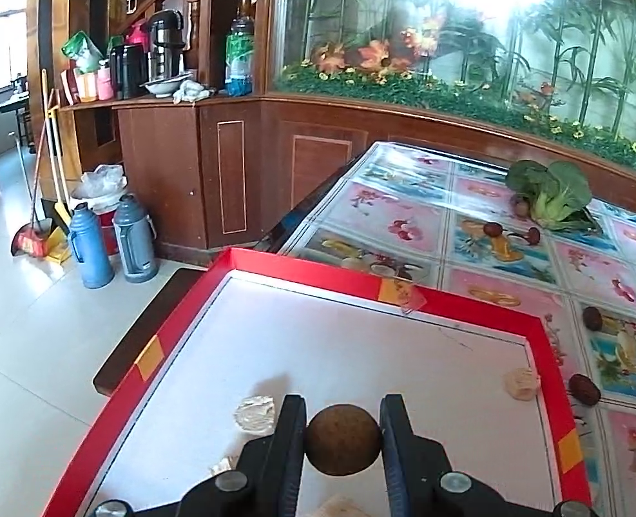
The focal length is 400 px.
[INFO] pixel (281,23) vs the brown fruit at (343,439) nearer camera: the brown fruit at (343,439)
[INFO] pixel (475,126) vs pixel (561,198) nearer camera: pixel (561,198)
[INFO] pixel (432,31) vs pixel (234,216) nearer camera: pixel (432,31)
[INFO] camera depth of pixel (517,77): 119 centimeters
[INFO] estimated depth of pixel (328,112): 136 centimeters
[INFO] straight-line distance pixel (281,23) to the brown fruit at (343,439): 155 centimeters
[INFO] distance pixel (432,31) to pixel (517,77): 34 centimeters
